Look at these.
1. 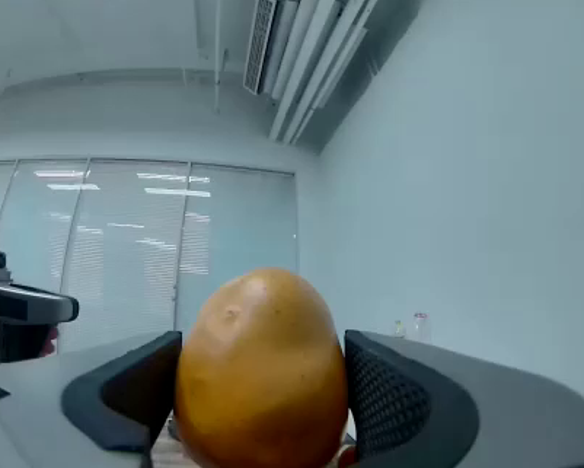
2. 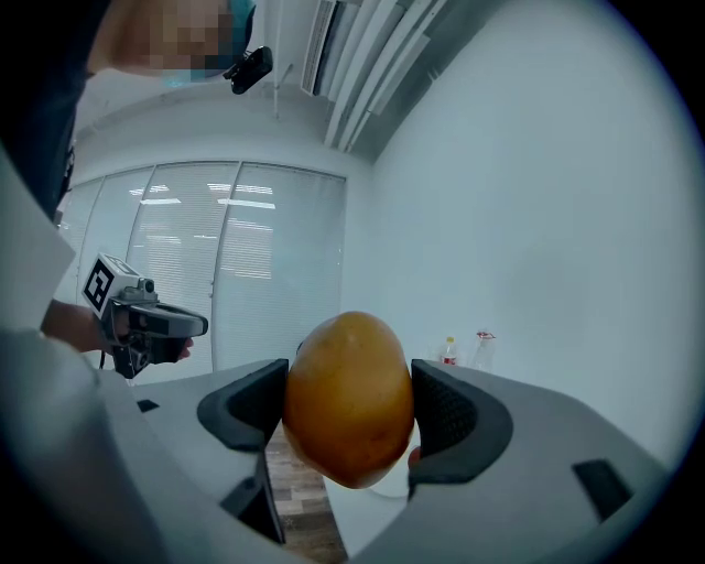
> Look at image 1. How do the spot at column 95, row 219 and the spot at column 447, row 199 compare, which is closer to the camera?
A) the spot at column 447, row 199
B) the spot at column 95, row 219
A
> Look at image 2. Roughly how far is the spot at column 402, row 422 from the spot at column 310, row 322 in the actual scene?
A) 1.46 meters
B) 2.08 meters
A
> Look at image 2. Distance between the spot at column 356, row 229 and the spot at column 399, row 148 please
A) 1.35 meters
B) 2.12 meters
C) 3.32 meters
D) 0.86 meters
D
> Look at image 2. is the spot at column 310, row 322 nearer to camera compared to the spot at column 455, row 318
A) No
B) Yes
A
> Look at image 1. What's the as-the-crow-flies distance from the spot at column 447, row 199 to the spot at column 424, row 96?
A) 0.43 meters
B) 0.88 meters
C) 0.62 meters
C
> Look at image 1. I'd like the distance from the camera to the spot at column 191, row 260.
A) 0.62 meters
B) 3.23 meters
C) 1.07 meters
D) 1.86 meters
D
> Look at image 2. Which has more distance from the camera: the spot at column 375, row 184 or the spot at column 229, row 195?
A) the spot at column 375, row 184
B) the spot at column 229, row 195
A
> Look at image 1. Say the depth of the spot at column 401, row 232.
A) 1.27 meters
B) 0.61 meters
A
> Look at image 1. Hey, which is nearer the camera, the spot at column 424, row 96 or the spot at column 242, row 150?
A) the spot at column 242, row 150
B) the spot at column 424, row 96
B
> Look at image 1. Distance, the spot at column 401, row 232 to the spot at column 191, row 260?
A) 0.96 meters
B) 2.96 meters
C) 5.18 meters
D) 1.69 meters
D
